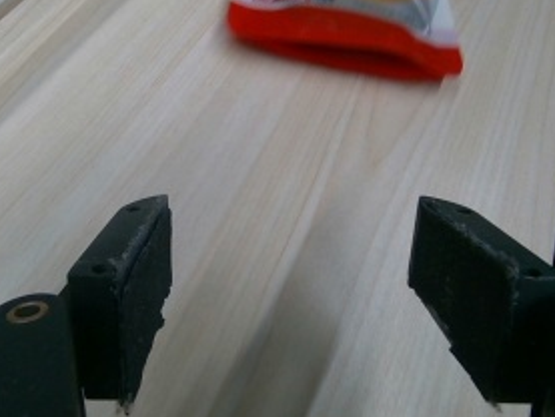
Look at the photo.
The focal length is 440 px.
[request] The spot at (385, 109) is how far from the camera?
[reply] 0.168 meters
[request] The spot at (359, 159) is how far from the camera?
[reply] 0.157 meters
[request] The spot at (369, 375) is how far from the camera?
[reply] 0.128 meters
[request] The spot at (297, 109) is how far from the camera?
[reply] 0.161 meters
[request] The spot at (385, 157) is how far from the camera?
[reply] 0.159 meters
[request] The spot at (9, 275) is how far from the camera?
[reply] 0.120 meters
